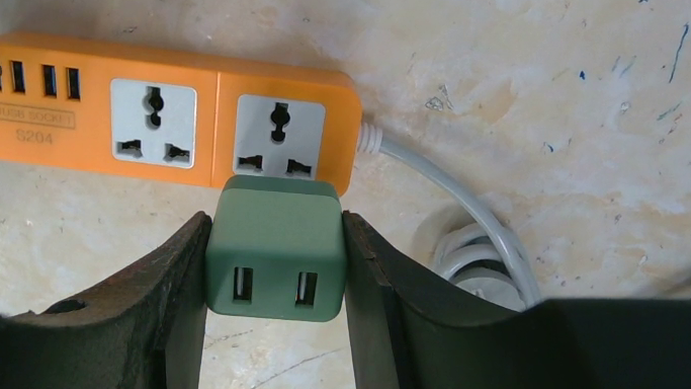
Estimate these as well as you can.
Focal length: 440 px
[request] need width of the green plug
[reply] ~38 mm
[request] Compute the norm of the vector from the green plug at (x=273, y=258) to the orange power strip at (x=101, y=106).
[reply] ~98 mm
[request] Range to the green plug?
[reply] ~119 mm
[request] The orange power strip is how far from the camera?
[reply] ~170 mm
